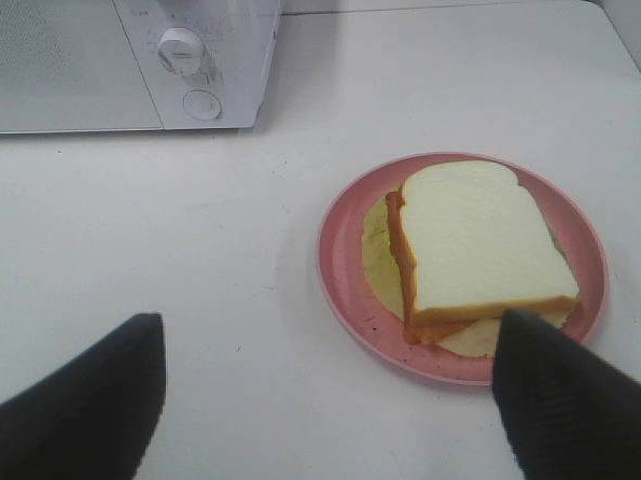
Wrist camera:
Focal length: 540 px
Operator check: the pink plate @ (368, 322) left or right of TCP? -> Right, judging by the image.
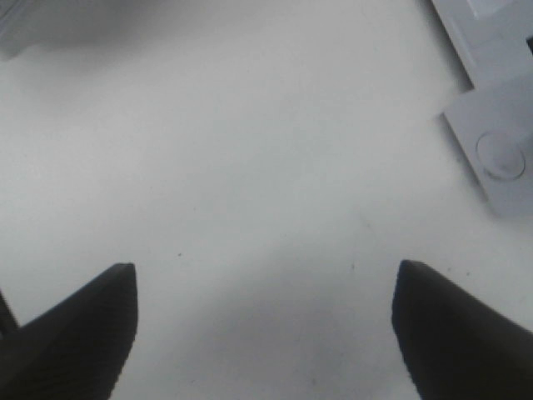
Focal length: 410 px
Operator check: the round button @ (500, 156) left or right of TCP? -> Right, judging by the image.
